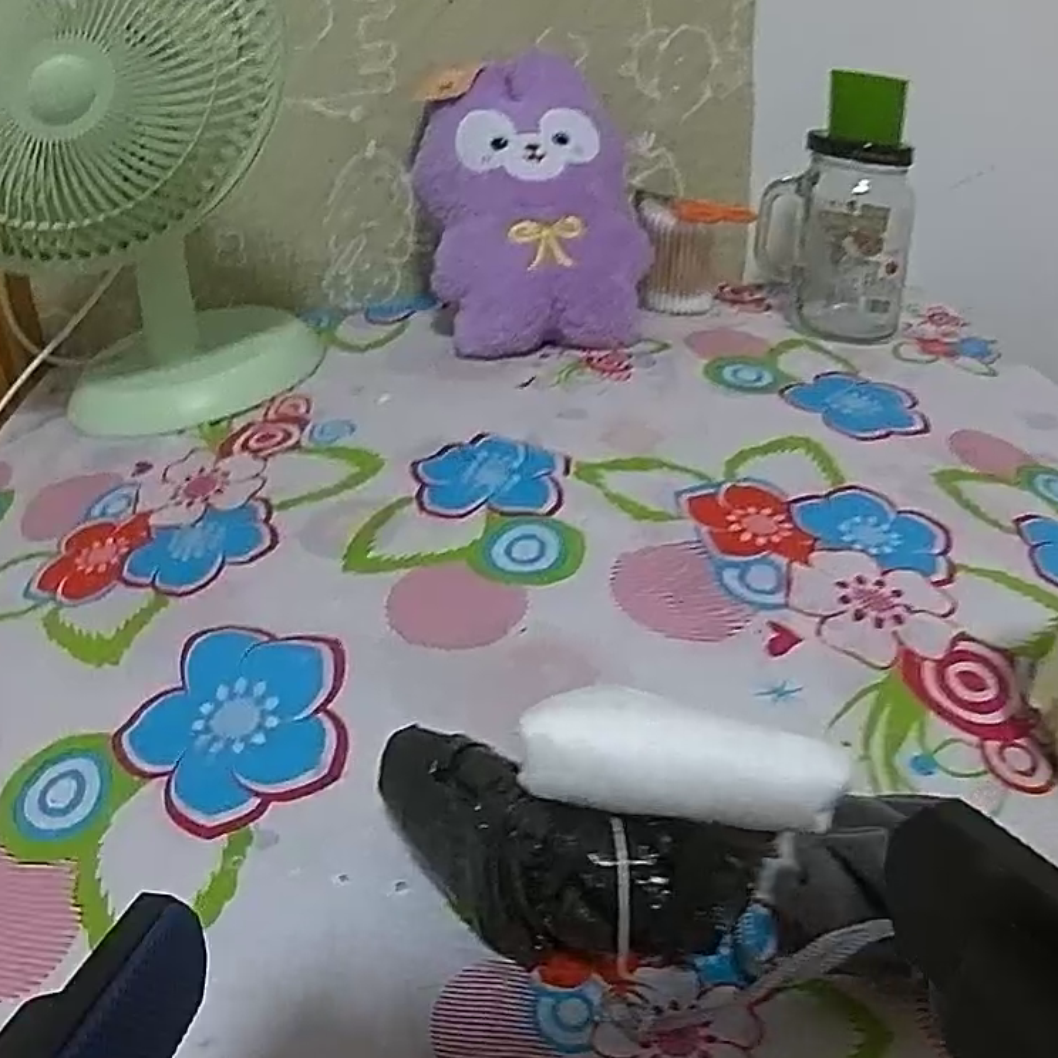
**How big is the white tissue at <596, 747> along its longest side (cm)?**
roughly 6.8 cm

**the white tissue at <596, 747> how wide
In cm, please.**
roughly 2.3 cm

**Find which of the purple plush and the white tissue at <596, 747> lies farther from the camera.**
the purple plush

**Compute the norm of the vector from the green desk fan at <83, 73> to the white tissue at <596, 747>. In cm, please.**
roughly 37.6 cm

